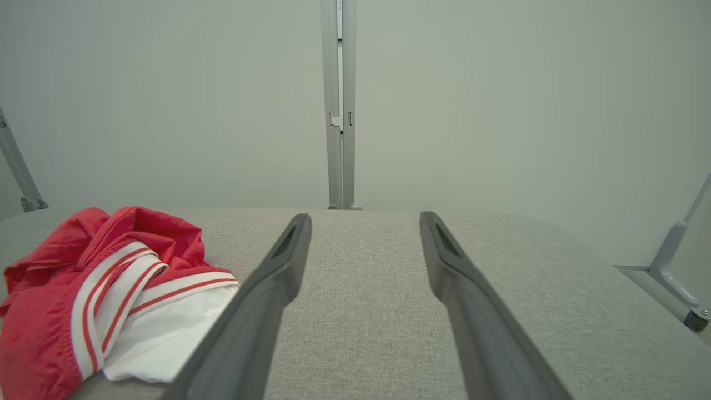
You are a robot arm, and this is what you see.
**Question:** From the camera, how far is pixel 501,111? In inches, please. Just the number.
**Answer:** 26.7

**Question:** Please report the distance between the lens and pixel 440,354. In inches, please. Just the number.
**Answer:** 9.3

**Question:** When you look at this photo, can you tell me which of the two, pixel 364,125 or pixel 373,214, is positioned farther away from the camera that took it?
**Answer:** pixel 364,125

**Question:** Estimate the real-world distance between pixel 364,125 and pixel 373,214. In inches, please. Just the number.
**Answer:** 12.7

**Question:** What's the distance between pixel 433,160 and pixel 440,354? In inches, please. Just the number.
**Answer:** 22.8

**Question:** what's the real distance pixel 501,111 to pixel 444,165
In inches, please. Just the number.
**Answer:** 7.5

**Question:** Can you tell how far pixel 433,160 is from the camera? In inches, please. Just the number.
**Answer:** 29.3

